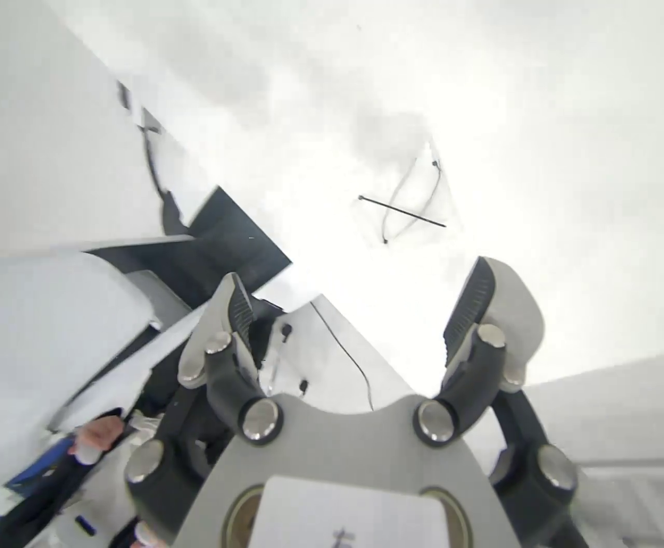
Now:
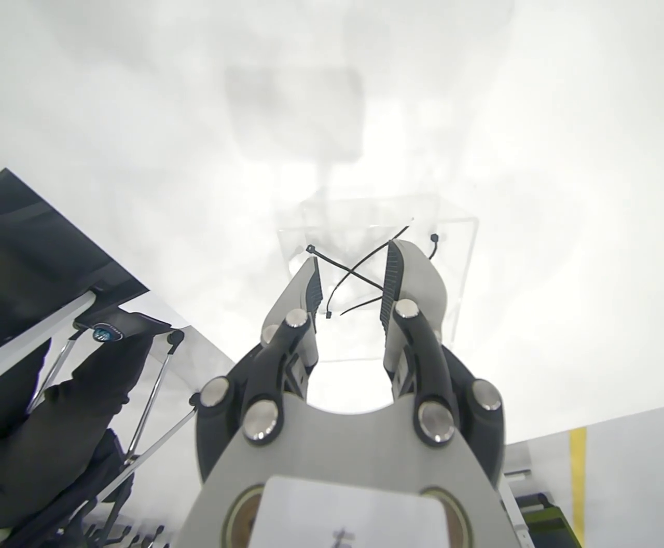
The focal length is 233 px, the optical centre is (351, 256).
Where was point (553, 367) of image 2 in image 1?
[576, 281]
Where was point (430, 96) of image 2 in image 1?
[398, 95]
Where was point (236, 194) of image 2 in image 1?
[309, 178]
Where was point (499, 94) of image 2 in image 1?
[439, 80]
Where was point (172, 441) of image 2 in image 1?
hidden
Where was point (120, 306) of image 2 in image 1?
[253, 294]
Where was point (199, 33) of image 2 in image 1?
[288, 105]
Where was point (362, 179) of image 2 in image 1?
[372, 153]
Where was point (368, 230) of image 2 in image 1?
[382, 183]
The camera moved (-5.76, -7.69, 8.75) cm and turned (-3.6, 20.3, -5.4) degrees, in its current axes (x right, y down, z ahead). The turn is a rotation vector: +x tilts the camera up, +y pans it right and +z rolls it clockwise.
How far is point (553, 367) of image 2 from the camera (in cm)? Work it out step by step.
Same point in image 1: (576, 281)
Lens distortion: small
Corrected for the turn = (576, 281) rotated by (3.6, -20.3, 5.4) degrees = (451, 276)
Disparity in x = 451 − 553 = -102 px
Pixels from centre = 451 − 351 = 100 px
Depth = (focal length × move right − pixels from centre × move ahead) / disparity = (233 × (-5.76) − 100 × 8.75) / (-102) = (-1342.08 − 875) / (-102) = -2217.08 / (-102) = 21.7 cm
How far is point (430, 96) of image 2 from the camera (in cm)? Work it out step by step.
Same point in image 1: (398, 95)
Lens distortion: small
Corrected for the turn = (398, 95) rotated by (3.6, -20.3, 5.4) degrees = (331, 77)
Disparity in x = 331 − 430 = -99 px
Pixels from centre = 331 − 351 = -20 px
Depth = (focal length × move right − pixels from centre × move ahead) / disparity = (233 × (-5.76) − (-20) × 8.75) / (-99) = (-1342.08 − (-175)) / (-99) = -1167.08 / (-99) = 11.8 cm
